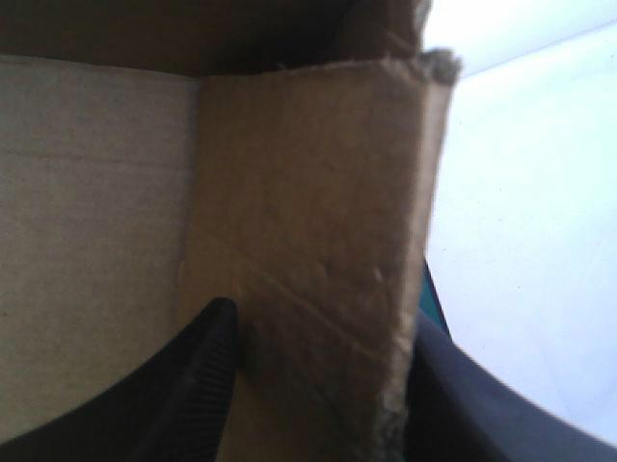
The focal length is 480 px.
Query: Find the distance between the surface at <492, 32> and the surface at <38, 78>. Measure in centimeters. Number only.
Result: 20.8
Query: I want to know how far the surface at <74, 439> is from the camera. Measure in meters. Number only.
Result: 0.062
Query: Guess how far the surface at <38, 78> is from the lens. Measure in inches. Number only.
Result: 6.4
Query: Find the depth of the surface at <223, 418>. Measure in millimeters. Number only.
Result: 107
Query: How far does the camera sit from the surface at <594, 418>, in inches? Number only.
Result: 11.5
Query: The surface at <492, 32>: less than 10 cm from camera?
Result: no
